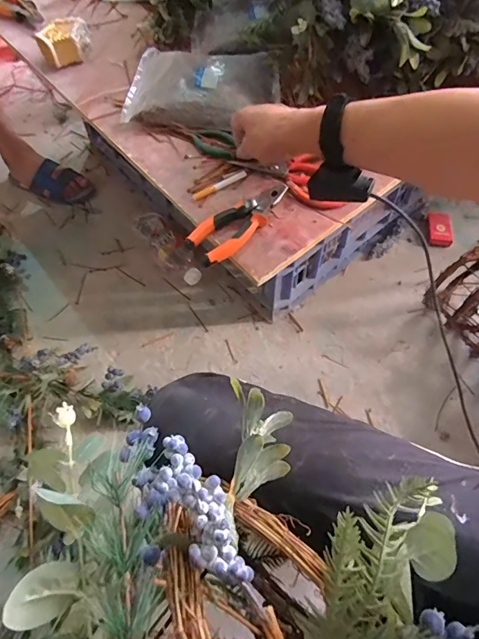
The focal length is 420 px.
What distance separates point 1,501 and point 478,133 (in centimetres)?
92.7

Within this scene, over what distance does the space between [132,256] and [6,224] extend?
361 millimetres

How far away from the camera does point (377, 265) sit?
1.052m

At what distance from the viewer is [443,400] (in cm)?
90.3

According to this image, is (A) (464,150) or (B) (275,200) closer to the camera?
(A) (464,150)

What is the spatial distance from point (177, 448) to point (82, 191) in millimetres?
1041

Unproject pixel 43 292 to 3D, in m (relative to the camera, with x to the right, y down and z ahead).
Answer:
(-0.477, -0.065, 1.029)

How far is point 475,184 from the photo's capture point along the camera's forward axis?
36.1cm

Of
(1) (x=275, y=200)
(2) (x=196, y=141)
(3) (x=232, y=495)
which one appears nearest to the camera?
(3) (x=232, y=495)

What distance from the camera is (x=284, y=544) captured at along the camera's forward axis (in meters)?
0.280

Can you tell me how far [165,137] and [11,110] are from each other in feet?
3.207

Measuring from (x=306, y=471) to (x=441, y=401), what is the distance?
642 millimetres

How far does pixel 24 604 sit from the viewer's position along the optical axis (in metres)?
0.247

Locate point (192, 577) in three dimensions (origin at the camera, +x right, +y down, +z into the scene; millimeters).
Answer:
(-30, 163, 267)

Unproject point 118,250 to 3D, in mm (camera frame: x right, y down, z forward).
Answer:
(-311, -177, 1082)

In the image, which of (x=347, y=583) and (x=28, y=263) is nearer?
(x=347, y=583)

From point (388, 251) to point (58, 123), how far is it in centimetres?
106.9

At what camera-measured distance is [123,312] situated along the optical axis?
100.9 cm

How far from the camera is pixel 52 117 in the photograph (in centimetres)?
131.8

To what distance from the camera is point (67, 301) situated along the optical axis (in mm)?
1017

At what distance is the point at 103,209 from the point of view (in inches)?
45.05

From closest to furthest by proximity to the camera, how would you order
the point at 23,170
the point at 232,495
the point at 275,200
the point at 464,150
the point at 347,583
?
the point at 347,583
the point at 232,495
the point at 464,150
the point at 275,200
the point at 23,170

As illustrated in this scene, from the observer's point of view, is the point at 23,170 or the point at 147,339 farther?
the point at 23,170
